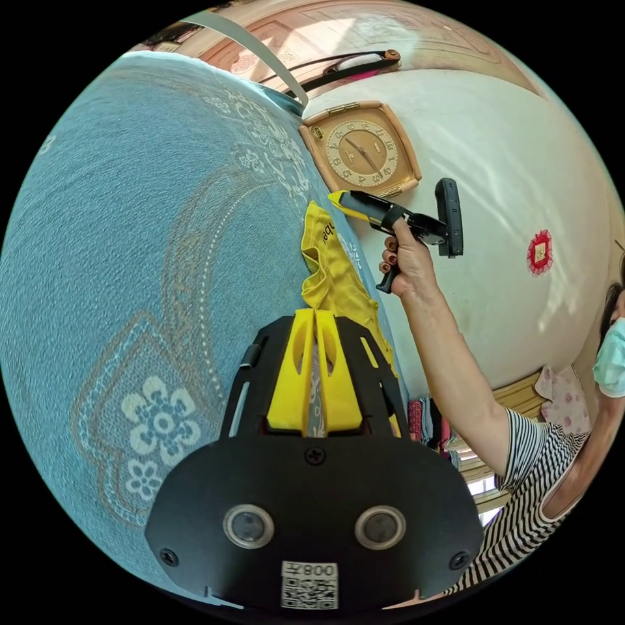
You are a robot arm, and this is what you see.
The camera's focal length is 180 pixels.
distance camera the point at (255, 173)
Answer: 23.5 cm
distance from camera to the point at (263, 275)?
Answer: 20.8 cm
Depth to the point at (190, 175), please.
Answer: 12.5 cm
how far away is the point at (375, 159) from the camera in this shot
Answer: 66.0 cm
Which is closer: the point at (377, 300), the point at (325, 252)?
Answer: the point at (325, 252)
